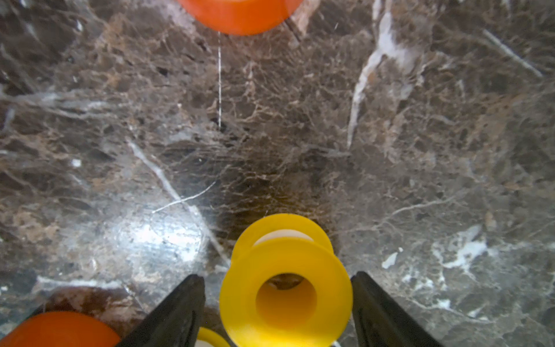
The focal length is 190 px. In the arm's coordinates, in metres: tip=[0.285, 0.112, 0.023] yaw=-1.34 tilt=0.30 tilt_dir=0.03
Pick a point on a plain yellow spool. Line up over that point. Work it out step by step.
Plain yellow spool: pixel (286, 297)
Going straight down, the gripper lands at: (276, 264)
Offset right in the image ≈ 0.005 m
Offset up in the image ≈ -0.014 m
Image right, in the arm's axes = (cos(yaw), sin(yaw)) = (cos(-1.34), sin(-1.34)) = (0.229, -0.973)
Image up, in the arm's axes = (-sin(yaw), cos(yaw)) = (0.973, 0.229)
Move = offset right × image right + offset up × image up = 0.005 × (0.229, -0.973) + (-0.014) × (0.973, 0.229) = (-0.012, -0.008) m
Target = tip + move = (0.285, 0.112) + (-0.012, -0.008) = (0.273, 0.104) m
Distance to move = √((-0.012)² + (-0.008)²) = 0.014 m
Already lined up (within 0.02 m)? 0.014 < 0.02, so yes
